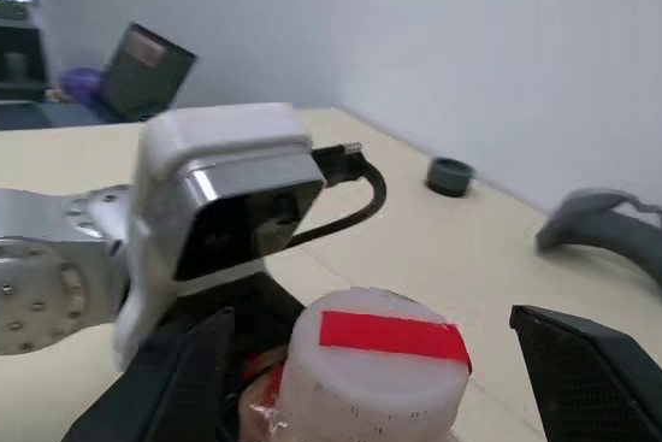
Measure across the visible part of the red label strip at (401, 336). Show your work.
Real size: about 3.4 cm
Endpoints: (320, 324), (465, 347)
Size in the image = sqrt((465 - 320)^2 + (347 - 324)^2) = 147 px
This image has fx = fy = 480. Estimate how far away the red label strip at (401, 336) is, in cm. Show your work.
Distance from the camera = focal length * real size / size in the image = 480 * 3.4 / 147 = 11.1 cm
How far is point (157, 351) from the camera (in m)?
0.075
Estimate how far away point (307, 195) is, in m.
0.139
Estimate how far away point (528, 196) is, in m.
0.686
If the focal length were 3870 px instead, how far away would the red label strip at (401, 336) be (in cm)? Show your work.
Distance from the camera = focal length * real size / size in the image = 3870 * 3.4 / 147 = 89.5 cm
